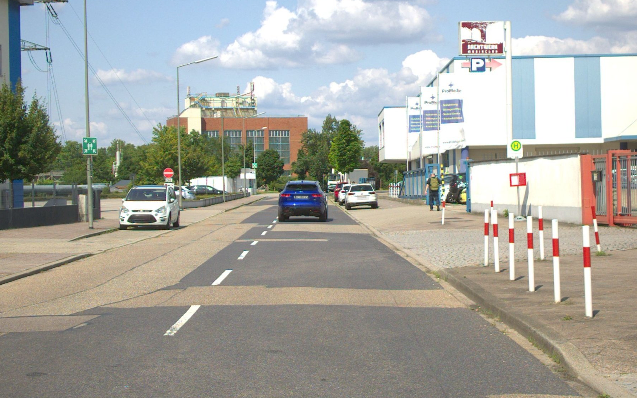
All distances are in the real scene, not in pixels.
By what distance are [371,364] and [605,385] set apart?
6.95ft

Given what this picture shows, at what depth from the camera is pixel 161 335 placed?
1307cm

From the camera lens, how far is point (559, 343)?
448 inches

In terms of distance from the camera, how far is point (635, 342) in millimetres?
11246

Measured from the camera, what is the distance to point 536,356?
37.9 feet

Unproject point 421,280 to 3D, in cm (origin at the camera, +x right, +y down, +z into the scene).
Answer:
(174, 137, 2052)

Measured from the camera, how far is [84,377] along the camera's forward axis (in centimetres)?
1029

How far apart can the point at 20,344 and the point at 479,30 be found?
109ft

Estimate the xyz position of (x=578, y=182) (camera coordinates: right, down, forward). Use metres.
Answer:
(7.75, -0.48, 36.37)

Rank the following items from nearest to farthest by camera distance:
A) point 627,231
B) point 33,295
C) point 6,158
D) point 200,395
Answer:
point 200,395 → point 33,295 → point 627,231 → point 6,158

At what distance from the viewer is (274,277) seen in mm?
21035

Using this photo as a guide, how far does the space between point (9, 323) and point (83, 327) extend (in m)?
1.30

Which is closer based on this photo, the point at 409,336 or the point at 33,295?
the point at 409,336

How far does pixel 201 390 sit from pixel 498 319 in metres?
5.79

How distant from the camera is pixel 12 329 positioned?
13990 millimetres

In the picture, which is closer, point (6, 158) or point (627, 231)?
point (627, 231)

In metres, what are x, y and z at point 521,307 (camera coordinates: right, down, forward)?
(2.47, 1.31, 14.81)

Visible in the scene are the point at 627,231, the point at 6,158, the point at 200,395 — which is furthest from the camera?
the point at 6,158

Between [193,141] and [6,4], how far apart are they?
18.4m

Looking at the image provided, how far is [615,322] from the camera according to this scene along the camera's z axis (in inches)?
507

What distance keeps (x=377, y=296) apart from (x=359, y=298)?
508mm

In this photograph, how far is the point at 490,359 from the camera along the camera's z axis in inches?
443

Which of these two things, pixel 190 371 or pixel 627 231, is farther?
pixel 627 231
